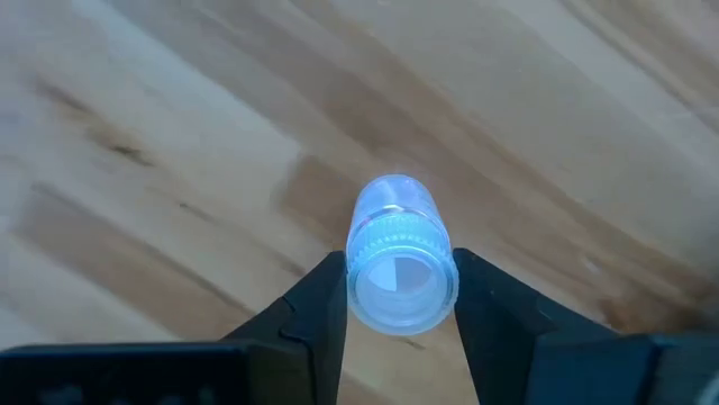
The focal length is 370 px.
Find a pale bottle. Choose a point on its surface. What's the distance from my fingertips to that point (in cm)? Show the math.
Where the fingertips would meet: pixel (401, 264), depth ≈ 10.9 cm
Pale bottle: pixel (396, 253), depth ≈ 9.0 cm
Forward = object depth - fingertip depth = 9.0 - 10.9 = -1.9 cm
Right of the fingertips ≈ -0.3 cm
Down from the fingertips ≈ -0.6 cm
Straight-line distance = √(forward² + right² + down²) = √((-1.9)² + (-0.3)² + (-0.6)²) = 2.0 cm
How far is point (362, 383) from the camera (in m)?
0.196
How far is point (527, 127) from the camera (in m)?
0.144
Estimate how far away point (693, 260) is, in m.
0.156
